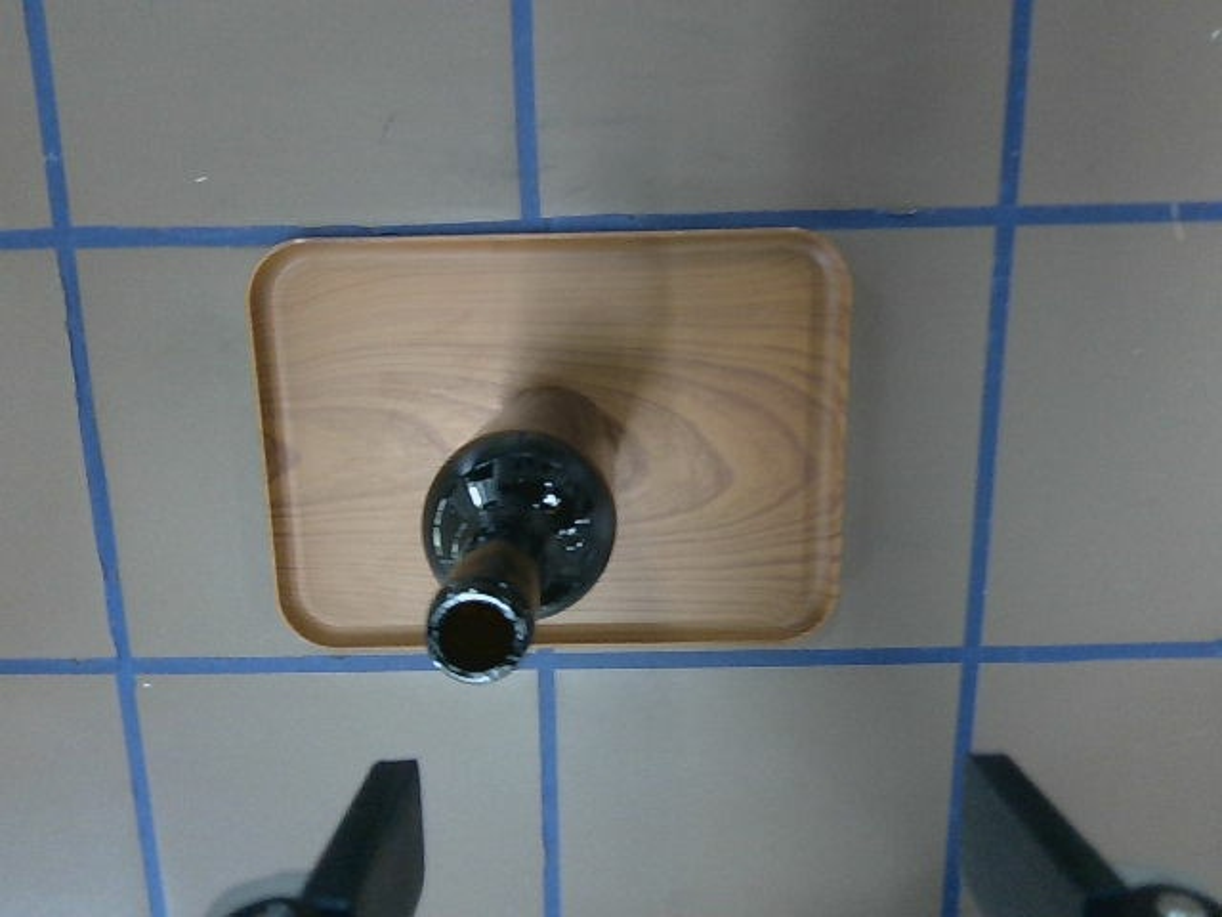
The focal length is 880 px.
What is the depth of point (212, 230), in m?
0.456
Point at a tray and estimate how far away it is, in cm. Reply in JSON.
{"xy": [707, 339], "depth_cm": 46.4}
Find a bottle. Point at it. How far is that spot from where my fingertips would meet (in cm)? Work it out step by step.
Where the fingertips would meet: at (684, 778), depth ~ 16.0 cm
Bottle: at (520, 507), depth ~ 30.5 cm
Forward = object depth - fingertip depth = 30.5 - 16.0 = 14.5 cm
Right of the fingertips ~ -4.6 cm
Down from the fingertips ~ -4.1 cm
Straight-line distance = sqrt(forward**2 + right**2 + down**2) = sqrt(14.5**2 + (-4.6)**2 + (-4.1)**2) = 15.8 cm
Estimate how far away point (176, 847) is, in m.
0.536
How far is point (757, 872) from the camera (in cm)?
53.7
